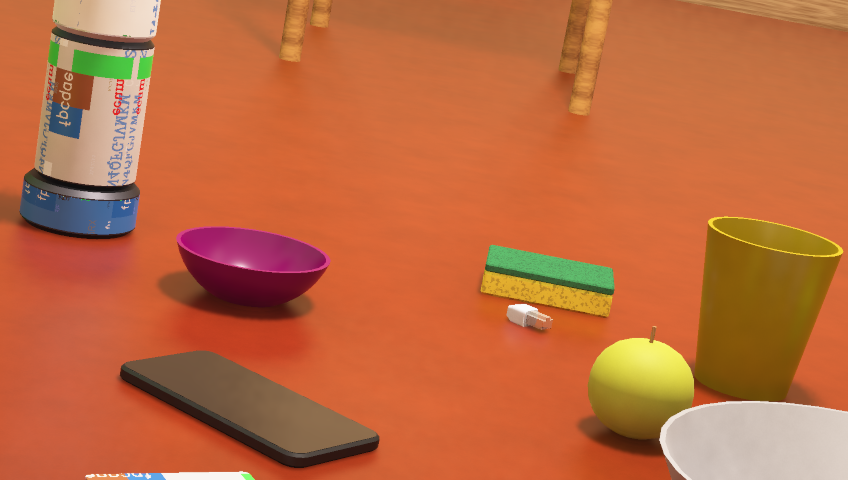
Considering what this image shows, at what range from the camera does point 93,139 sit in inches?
48.67

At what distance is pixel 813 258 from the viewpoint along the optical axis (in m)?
1.130

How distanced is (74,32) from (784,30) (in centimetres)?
296.8

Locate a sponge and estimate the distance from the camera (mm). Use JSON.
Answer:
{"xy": [548, 281], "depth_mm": 1294}

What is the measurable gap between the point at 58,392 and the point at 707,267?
17.84 inches

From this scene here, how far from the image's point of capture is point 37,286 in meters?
1.125

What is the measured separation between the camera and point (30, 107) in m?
1.661

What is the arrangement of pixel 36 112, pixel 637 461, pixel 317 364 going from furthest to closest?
pixel 36 112
pixel 317 364
pixel 637 461

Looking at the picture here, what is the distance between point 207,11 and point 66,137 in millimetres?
1329

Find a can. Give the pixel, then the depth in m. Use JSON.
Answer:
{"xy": [78, 209], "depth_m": 1.243}

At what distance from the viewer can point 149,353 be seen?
1.038 meters

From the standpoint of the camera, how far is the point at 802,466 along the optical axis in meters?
1.008

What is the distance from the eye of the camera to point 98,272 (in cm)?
117.9

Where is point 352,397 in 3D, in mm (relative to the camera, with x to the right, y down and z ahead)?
(-42, 93, 1027)

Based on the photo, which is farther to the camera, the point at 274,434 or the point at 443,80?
the point at 443,80

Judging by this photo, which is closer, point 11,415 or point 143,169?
point 11,415

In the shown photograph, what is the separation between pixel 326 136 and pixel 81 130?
57.0 centimetres

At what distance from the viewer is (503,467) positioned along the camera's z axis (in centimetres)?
96.0

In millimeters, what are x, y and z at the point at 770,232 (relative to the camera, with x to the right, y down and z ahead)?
(242, -5, 1212)
